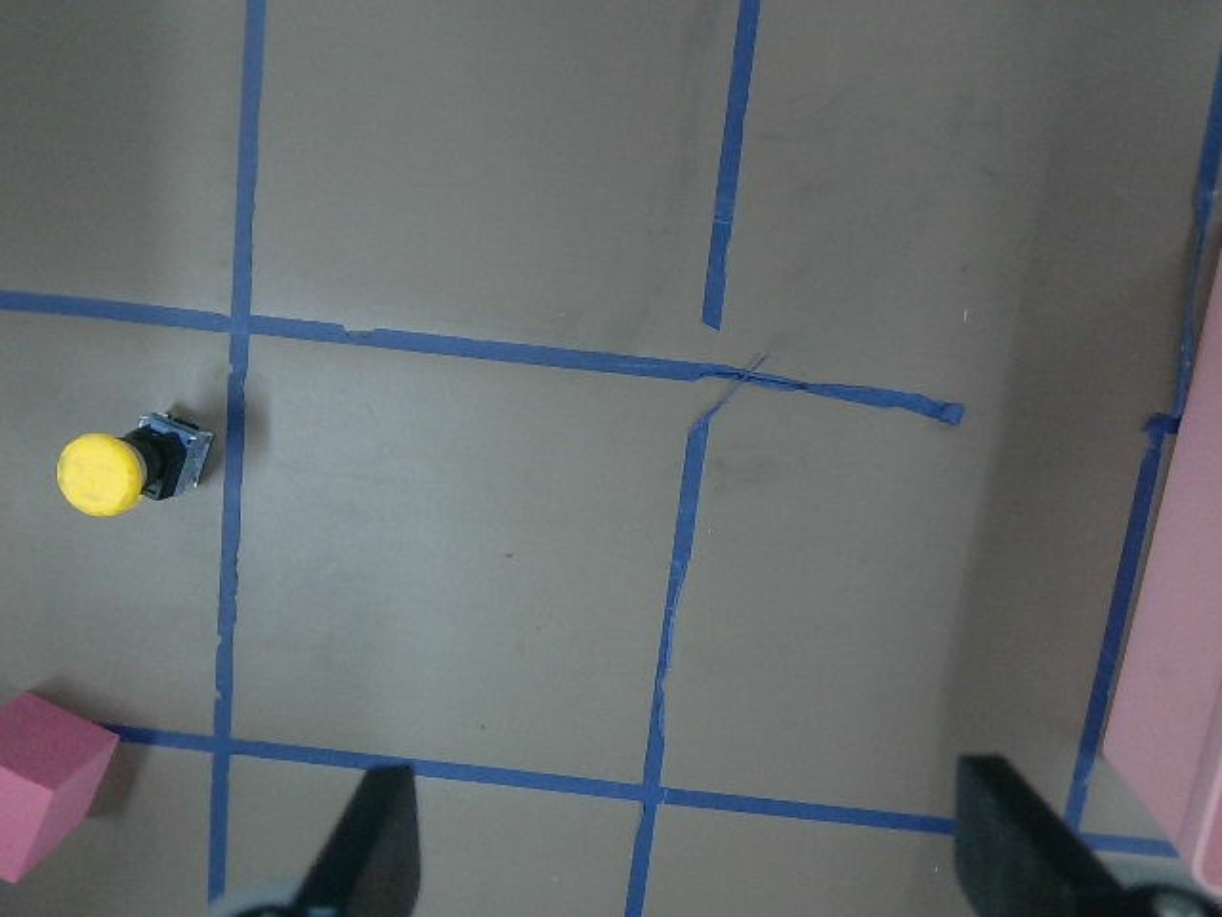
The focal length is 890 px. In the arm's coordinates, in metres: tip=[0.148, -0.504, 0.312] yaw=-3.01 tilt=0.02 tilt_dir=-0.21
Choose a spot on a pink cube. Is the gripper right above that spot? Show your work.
Pink cube: at (52, 753)
Spot straight below the gripper: (652, 513)
Offset right in the image: about -0.318 m
Offset up in the image: about -0.119 m
Image right, in the arm's axes = (cos(yaw), sin(yaw)) = (cos(-3.01), sin(-3.01)) = (-0.991, -0.131)
Image up, in the arm's axes = (-sin(yaw), cos(yaw)) = (0.131, -0.991)
Move = offset right * image right + offset up * image up = -0.318 * (-0.991, -0.131) + (-0.119) * (0.131, -0.991) = (0.300, 0.160) m
New position = tip + move = (0.148, -0.504) + (0.300, 0.160) = (0.448, -0.344) m
Distance to move = sqrt(0.300^2 + 0.160^2) = 0.340 m
Lined up (within 0.02 m)? 0.340 >= 0.02, so no
